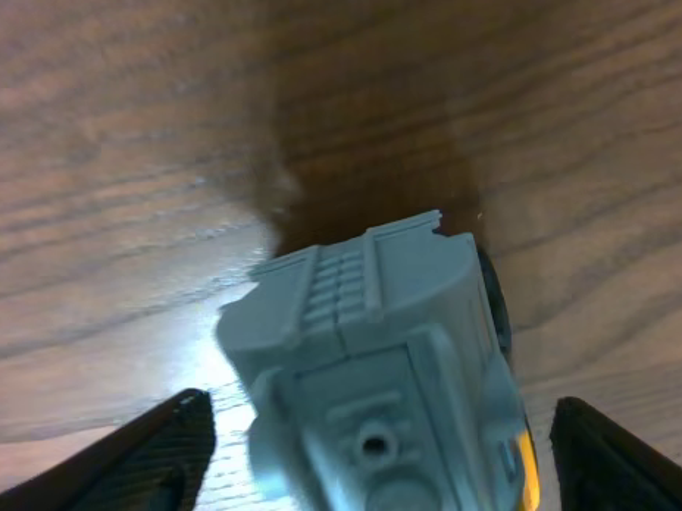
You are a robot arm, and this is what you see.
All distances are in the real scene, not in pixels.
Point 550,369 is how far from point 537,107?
8.1 cm.
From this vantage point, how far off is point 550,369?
14.7 cm.
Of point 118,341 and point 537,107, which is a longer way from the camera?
Point 118,341.
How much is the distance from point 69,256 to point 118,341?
2.8 cm.
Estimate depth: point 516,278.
13.8 cm.
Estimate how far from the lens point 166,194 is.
13.3 cm.
